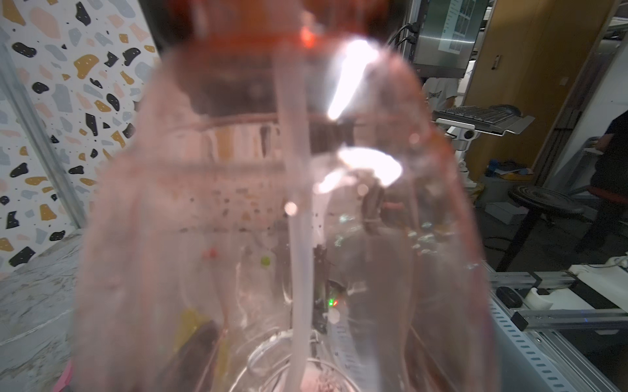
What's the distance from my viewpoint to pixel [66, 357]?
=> about 397 millimeters
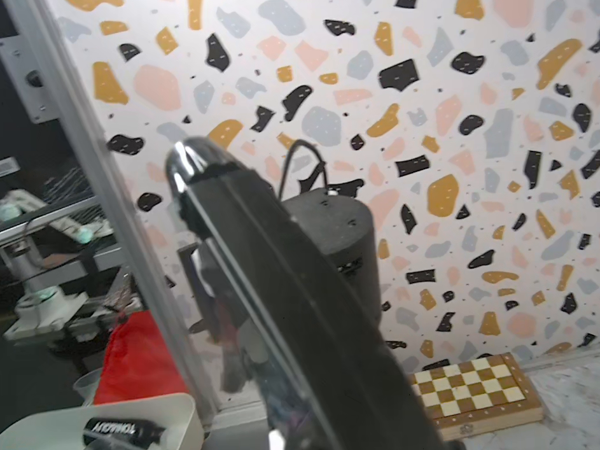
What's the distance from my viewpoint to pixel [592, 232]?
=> about 679 millimeters
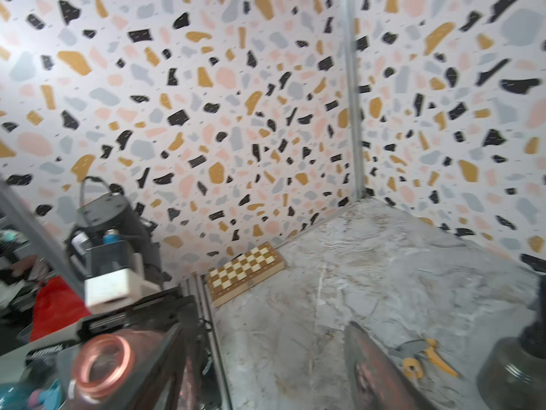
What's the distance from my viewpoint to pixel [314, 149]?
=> about 852 millimeters
